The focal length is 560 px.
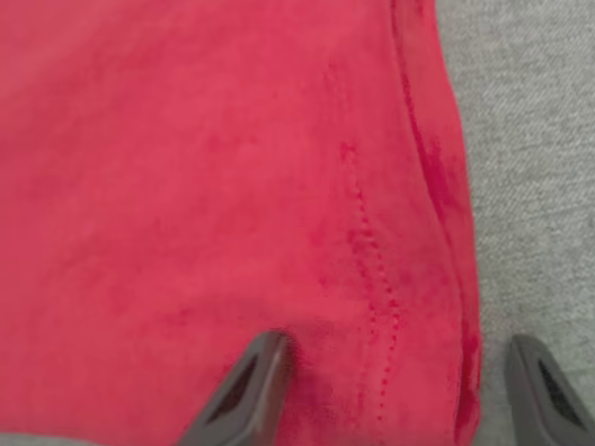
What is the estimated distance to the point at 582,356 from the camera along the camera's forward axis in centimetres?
8.6

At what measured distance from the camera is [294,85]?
12.1cm

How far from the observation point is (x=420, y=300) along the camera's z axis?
0.096 m

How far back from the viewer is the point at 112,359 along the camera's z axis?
4.40 inches

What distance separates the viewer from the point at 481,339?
9.3cm

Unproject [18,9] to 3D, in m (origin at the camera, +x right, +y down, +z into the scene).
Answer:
(-0.067, -0.052, 0.154)

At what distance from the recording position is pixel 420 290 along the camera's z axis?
96 mm

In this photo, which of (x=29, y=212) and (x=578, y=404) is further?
(x=29, y=212)

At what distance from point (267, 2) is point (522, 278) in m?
0.082

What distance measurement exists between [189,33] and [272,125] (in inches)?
1.25

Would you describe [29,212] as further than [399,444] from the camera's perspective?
Yes

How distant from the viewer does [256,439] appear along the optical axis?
3.33 inches

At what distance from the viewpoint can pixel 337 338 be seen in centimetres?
9.9

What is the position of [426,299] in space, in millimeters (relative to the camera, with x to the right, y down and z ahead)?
(23, 13, 95)

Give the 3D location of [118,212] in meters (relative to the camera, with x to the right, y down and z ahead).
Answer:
(-0.035, -0.002, 0.122)

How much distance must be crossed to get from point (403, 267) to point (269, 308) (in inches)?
1.03

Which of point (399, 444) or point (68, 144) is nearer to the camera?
point (399, 444)

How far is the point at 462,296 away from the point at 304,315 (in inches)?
1.14

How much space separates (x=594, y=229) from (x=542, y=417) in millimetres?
38

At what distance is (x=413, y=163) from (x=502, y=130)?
0.068 feet

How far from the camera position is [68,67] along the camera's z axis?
0.451ft
